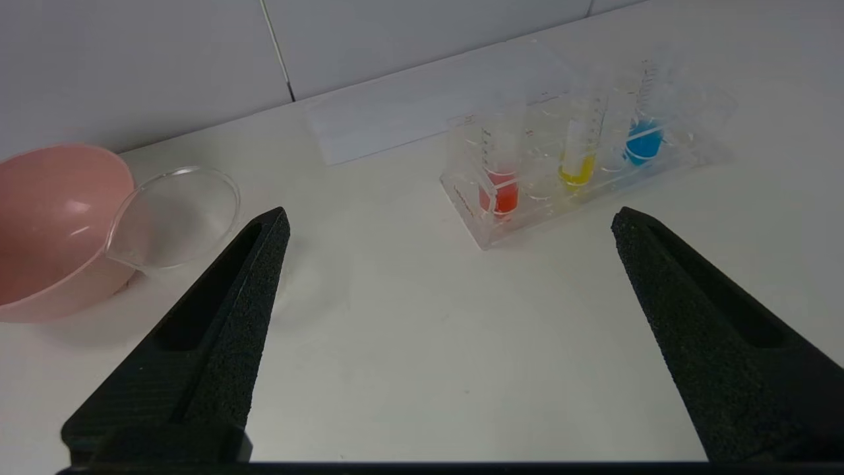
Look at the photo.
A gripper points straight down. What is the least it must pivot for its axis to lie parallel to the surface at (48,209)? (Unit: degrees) 34
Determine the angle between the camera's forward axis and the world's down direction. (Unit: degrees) 32
